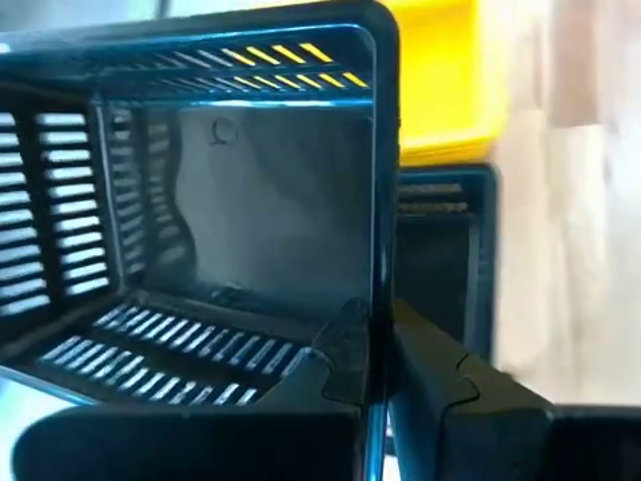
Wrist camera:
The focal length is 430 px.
**Work out which of the point at (127, 114) and the point at (578, 219) is closer to the camera.**
the point at (127, 114)

**How much larger is the depth of the point at (55, 207) than that of the point at (446, 460) (inches)? A rough figure will do. Spell it out.**
five inches

**Estimate the camera's range to the point at (20, 309). In inches, please. A rough figure will do. Spell it out.**
seven inches

**Work out how far the point at (382, 381) is from the camera's viewpoint. In inches, please. A rough figure will do. Spell it out.**
four inches

**Distance of the point at (378, 262) from the lens (inches)? A rough figure will do. Spell it out.**
four inches

**Checking: how far is the point at (578, 219) from the point at (446, 460) (inches)? A rough figure will do. Spell it out.**
fourteen inches

